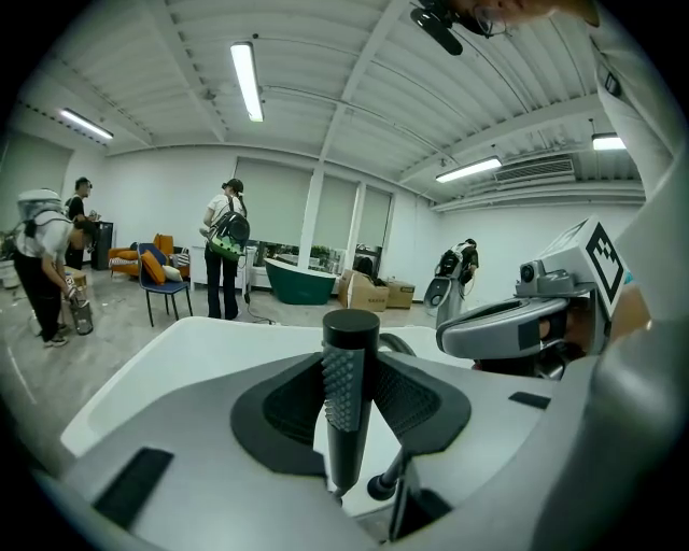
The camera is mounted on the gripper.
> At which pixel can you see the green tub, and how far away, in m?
(301, 282), 2.35 m
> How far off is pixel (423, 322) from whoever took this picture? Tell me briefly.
2.68 m.
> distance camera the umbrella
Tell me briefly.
The camera can't see the umbrella from here.
